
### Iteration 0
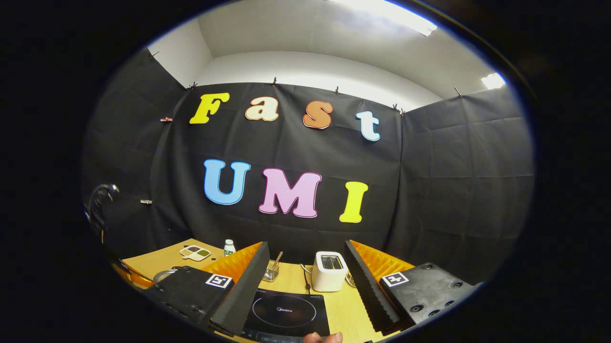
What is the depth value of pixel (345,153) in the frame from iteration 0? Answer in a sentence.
The depth is 1.052m.
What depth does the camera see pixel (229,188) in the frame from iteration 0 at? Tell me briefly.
Maybe 0.918m.

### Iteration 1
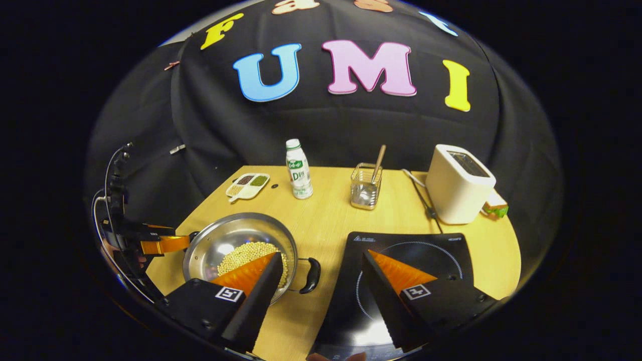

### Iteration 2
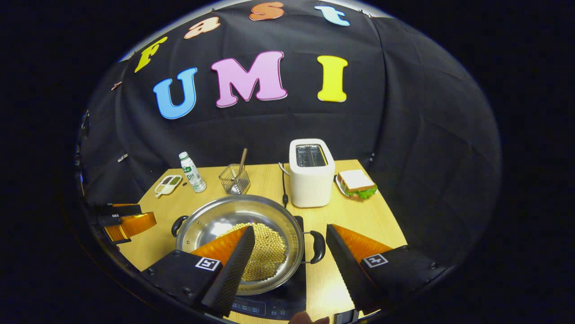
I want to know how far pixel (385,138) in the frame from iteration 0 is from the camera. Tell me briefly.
1.112m or so.
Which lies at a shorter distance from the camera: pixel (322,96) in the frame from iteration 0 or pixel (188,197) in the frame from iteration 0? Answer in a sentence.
Pixel (188,197) in the frame from iteration 0 is in front.
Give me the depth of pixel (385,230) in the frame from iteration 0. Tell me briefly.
About 0.997m from the camera.
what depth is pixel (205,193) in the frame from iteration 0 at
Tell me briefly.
Around 0.874m.
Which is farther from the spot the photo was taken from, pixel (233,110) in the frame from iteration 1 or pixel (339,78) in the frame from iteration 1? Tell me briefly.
Probably pixel (233,110) in the frame from iteration 1.
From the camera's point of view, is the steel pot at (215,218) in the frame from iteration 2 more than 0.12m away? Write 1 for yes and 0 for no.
1
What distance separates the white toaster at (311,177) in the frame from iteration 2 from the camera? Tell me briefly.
Somewhere near 0.371m.
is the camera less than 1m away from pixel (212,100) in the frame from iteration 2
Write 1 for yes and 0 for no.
1
